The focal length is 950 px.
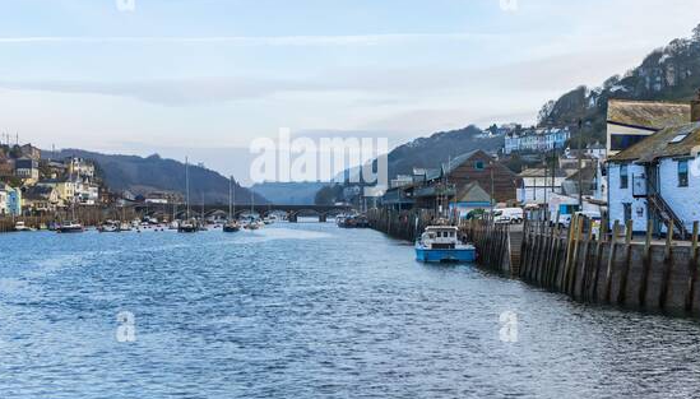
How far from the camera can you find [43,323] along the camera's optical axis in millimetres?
46017

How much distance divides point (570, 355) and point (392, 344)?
23.4 ft

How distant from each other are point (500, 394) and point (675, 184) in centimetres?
4182

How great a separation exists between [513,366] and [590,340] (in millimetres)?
6886

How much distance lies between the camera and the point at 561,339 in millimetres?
38118

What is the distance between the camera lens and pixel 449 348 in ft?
120

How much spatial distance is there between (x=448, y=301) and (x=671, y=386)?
27395 mm

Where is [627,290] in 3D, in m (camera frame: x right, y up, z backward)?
(14.42, -4.73, -49.82)

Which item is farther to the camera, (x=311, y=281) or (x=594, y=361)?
(x=311, y=281)

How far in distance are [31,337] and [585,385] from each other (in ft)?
79.3

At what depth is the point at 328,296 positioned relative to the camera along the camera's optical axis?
59.5 m

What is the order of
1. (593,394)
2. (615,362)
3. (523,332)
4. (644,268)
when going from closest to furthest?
(593,394) < (615,362) < (523,332) < (644,268)

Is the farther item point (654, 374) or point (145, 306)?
point (145, 306)

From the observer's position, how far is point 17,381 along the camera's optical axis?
97.7 ft

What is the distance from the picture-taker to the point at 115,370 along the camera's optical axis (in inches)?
1258

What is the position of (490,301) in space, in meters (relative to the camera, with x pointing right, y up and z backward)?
(8.00, -5.86, -54.61)

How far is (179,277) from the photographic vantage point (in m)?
78.8

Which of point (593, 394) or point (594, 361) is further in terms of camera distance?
point (594, 361)

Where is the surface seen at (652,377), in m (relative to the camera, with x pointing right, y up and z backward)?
(9.28, -5.50, -29.44)

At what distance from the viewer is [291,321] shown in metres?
46.2

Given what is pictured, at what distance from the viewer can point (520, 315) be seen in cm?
4709

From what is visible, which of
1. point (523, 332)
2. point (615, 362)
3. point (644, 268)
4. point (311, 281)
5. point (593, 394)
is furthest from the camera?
point (311, 281)

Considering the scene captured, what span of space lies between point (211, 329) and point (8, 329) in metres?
9.37
